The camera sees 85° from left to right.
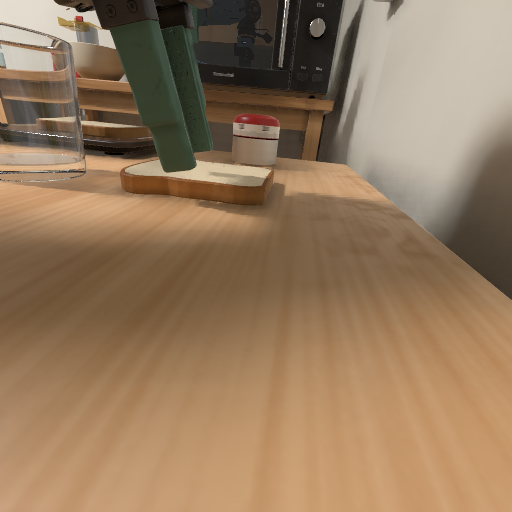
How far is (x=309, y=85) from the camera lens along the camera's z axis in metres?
0.796

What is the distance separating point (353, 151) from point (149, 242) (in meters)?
0.580

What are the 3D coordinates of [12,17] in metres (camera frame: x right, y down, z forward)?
(-1.217, -1.192, 1.385)

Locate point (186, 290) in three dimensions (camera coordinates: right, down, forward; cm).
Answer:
(-2.4, 1.2, 9.5)

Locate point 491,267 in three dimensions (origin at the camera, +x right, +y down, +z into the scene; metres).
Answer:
(0.140, 0.007, 0.164)

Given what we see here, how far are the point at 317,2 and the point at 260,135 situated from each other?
2.108 feet

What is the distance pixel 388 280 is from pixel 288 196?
0.135m

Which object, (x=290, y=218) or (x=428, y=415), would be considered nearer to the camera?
(x=428, y=415)

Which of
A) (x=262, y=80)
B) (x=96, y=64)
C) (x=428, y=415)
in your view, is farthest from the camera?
(x=96, y=64)

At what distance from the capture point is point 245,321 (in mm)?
83

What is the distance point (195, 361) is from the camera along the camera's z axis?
6.8cm

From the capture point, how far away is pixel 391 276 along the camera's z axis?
0.118 m

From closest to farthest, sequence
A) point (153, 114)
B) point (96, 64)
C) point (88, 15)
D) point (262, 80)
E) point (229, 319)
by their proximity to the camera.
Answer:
point (229, 319) < point (153, 114) < point (262, 80) < point (96, 64) < point (88, 15)

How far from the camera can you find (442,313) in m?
0.096

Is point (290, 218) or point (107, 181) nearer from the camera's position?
point (290, 218)

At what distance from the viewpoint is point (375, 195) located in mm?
267

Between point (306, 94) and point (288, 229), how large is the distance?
0.858 m

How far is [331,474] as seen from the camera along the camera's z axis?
4.8 centimetres

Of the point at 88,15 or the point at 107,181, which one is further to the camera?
the point at 88,15

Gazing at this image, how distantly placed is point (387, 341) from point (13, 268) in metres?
0.127

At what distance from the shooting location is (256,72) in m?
0.800

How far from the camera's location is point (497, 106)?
7.02 inches

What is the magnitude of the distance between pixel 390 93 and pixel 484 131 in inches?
10.38
